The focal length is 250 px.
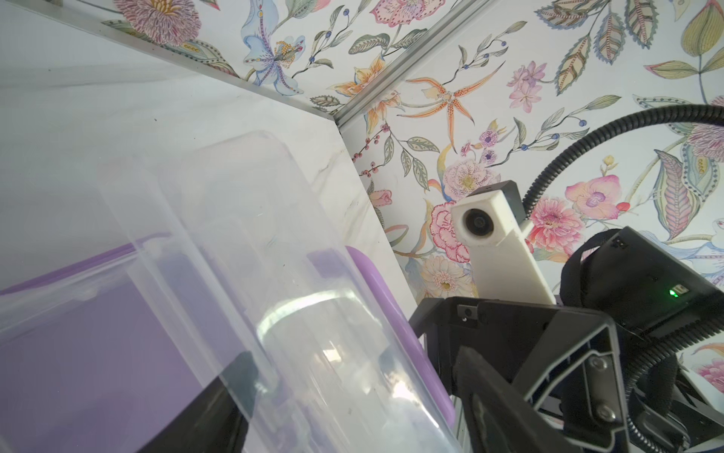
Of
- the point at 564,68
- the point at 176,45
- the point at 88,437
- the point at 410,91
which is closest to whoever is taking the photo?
the point at 88,437

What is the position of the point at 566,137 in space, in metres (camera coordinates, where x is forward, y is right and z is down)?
(0.532, 0.437, -0.163)

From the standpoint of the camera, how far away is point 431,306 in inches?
7.84

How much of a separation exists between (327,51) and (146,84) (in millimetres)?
334

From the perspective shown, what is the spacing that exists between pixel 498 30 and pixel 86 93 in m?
0.721

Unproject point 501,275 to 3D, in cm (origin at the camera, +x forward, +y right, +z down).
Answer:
(18.4, 10.4, 3.7)

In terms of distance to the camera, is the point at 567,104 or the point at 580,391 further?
the point at 567,104

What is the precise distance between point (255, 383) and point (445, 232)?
0.636 metres

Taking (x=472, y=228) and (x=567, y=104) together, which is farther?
(x=567, y=104)

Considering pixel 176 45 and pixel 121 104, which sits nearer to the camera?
pixel 121 104

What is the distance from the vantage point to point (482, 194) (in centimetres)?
17.6

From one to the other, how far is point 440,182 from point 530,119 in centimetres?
22.7

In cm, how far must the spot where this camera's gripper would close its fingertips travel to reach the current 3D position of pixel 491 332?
12.7

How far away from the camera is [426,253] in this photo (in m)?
0.698

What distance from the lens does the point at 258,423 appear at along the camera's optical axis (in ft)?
0.296

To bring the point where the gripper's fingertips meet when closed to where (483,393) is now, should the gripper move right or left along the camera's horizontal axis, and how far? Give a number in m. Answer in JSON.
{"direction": "right", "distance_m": 0.039}

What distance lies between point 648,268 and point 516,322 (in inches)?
3.53

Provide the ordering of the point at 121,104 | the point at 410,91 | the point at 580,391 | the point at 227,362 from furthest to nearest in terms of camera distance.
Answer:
the point at 410,91 > the point at 121,104 > the point at 580,391 > the point at 227,362

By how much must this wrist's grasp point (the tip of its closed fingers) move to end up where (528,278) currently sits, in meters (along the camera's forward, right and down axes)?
(0.079, 0.117, -0.014)

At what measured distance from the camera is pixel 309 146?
54.1 centimetres

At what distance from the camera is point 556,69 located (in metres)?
0.528

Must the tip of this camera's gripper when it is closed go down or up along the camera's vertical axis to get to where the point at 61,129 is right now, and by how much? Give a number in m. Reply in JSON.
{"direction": "up", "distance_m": 0.127}

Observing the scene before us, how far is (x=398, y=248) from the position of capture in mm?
737

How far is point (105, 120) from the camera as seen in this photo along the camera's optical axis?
0.257 metres

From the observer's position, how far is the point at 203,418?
0.064 metres

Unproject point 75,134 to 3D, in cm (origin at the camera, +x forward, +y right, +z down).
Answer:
(23.3, -26.1, -7.3)

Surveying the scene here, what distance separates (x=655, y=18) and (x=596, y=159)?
0.237m
